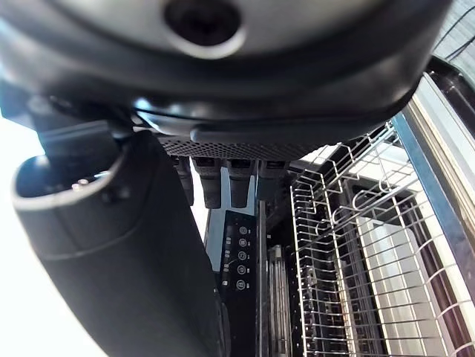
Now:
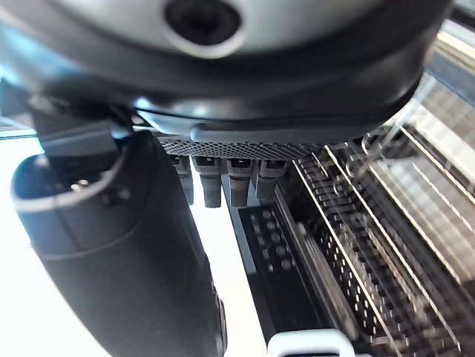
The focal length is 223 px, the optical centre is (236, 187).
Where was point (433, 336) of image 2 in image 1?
out of view
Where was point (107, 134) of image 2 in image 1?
on the gripper
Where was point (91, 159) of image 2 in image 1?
on the gripper
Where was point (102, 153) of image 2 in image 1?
on the gripper
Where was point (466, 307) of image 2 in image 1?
out of view
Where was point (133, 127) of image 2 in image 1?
on the gripper
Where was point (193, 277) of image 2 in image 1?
on the gripper
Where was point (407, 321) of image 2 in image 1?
out of view
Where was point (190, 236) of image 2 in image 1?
on the gripper
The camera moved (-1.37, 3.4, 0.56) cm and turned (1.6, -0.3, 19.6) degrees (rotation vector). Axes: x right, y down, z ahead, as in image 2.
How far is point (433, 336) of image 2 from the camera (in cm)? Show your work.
In image 1: out of view, so can't triangulate
Depth by eye ≈ 34.1 cm
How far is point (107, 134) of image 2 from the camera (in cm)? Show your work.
In image 1: it moves with the camera, so can't triangulate
Depth by eye ≈ 4.9 cm
